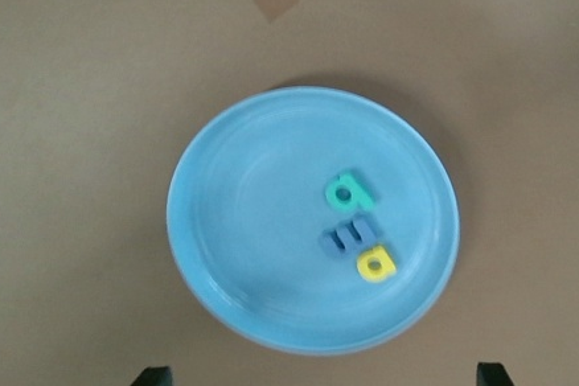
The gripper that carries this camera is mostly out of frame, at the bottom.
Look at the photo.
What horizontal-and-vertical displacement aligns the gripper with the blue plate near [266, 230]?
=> 5.7 cm to the left, 0.8 cm up
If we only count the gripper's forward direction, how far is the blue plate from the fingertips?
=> ~20.8 cm
